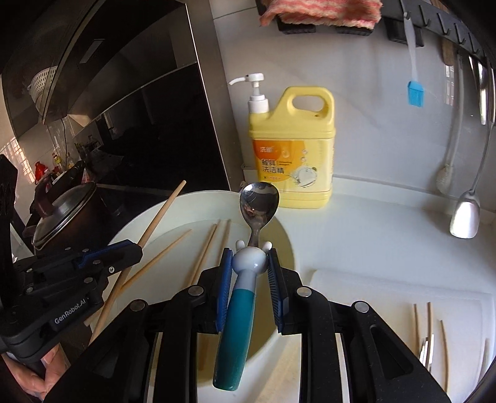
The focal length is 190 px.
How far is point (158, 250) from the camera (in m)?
0.303
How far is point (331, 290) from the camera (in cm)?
21.5
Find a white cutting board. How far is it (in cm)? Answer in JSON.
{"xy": [387, 297], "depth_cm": 18.2}
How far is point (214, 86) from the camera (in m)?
0.289
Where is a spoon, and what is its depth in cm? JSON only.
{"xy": [259, 201], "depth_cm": 16.3}
